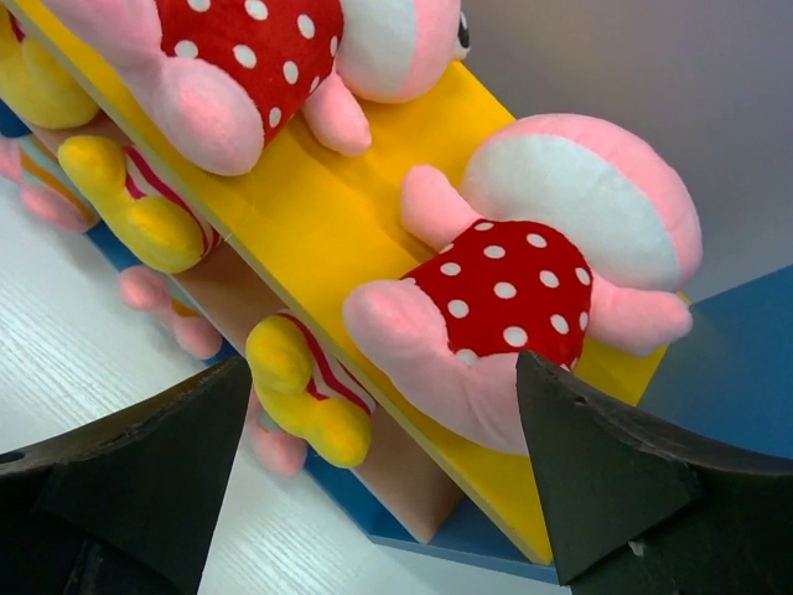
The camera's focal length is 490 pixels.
Please say if the yellow board located at 312,220 is on the left or right of the tool. Return JSON.
Answer: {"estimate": "left"}
How far must the arm move sideways so the gripper is aligned with the plush located at 565,238 in centimeters? Return JSON. Use signs: + is left.
Answer: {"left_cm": -7.8}
How far ahead of the fingertips, in the direction they point, is the yellow board located at 312,220 in centimeters? Return JSON.
Answer: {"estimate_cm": 10.3}
How much more must the gripper move forward for its fingers to be level with the plush located at 565,238 in centimeters? Return JSON.
Answer: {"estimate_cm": 7.7}
